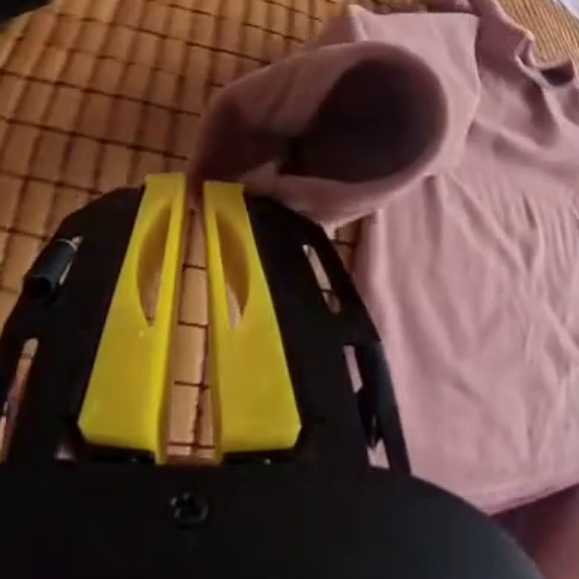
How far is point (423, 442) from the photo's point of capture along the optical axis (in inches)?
13.43

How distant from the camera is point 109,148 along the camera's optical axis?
0.269 meters

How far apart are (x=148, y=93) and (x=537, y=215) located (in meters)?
0.440

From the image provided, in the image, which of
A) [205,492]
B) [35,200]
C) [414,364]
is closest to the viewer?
[205,492]

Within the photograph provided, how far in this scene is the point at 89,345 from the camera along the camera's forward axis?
0.073 meters

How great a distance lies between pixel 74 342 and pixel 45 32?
1.047 feet

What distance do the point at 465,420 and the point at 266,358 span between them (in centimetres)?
34.3

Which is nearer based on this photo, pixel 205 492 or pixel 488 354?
pixel 205 492

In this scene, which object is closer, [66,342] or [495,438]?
[66,342]

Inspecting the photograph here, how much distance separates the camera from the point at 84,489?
52 millimetres

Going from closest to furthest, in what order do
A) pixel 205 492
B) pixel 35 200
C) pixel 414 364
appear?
pixel 205 492
pixel 35 200
pixel 414 364

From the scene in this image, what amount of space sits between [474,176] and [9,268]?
1.405ft

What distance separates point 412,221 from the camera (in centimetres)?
36.4

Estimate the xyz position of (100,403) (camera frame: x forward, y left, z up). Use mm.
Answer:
(67, 31, -21)

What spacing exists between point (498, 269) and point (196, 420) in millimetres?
314

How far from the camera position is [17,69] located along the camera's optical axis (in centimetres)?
24.3

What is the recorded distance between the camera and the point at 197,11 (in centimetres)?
31.6

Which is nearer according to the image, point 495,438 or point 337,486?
point 337,486

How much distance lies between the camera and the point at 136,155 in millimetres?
277

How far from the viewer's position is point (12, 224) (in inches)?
9.31

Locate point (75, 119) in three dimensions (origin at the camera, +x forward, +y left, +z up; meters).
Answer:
(0.260, 0.153, 0.118)

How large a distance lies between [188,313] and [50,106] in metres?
0.182

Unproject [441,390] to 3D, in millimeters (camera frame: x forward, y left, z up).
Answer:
(356, -129, -88)
